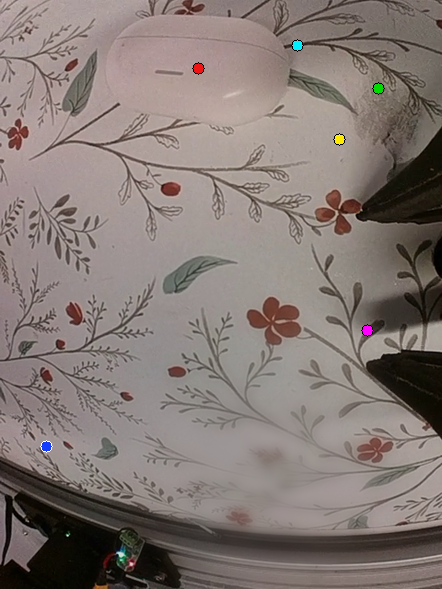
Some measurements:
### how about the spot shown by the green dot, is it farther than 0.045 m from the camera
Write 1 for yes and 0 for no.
1

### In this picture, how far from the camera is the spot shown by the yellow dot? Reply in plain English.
0.092 m from the camera.

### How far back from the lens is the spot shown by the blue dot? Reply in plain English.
Depth: 0.195 m.

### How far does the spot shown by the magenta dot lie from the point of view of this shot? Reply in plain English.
It's 0.106 m away.

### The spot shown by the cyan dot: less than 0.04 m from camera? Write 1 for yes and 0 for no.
0

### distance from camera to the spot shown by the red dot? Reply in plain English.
Looks like 0.078 m.

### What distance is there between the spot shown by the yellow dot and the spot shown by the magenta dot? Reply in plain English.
I get 0.068 m.

